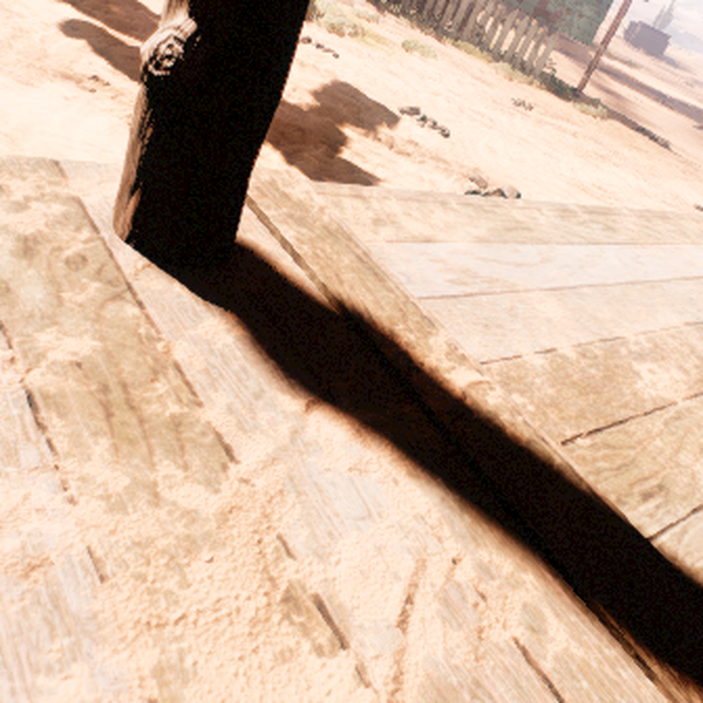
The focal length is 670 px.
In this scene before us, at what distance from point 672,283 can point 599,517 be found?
1808 millimetres

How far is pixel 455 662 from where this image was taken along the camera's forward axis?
0.98 meters

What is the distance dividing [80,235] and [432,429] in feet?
2.80

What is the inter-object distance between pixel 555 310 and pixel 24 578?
1665 millimetres

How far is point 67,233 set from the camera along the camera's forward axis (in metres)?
1.46

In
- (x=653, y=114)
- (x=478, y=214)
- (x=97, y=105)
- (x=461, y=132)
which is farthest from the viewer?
(x=653, y=114)

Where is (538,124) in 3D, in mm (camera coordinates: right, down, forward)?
(2841, -3442, 9706)

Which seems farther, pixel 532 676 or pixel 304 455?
pixel 304 455

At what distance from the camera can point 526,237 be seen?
2537mm

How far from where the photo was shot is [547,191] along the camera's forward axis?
22.4 feet

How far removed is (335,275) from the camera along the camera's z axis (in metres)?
1.69

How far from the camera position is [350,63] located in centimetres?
801

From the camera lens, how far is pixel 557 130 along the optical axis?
984 centimetres

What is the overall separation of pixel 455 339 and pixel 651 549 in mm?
640

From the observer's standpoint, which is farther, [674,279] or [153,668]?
[674,279]

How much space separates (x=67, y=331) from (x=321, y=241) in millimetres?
759

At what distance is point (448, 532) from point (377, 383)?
1.23 feet

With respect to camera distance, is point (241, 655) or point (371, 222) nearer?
point (241, 655)

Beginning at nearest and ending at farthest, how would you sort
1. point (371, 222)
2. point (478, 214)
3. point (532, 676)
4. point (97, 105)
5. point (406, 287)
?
point (532, 676), point (406, 287), point (371, 222), point (478, 214), point (97, 105)

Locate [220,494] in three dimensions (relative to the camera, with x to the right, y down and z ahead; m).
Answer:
(-0.20, 0.22, 1.07)

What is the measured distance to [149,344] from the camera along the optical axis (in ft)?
4.19

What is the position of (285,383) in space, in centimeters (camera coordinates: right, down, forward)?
(-12, 6, 133)

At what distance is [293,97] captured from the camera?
612 cm
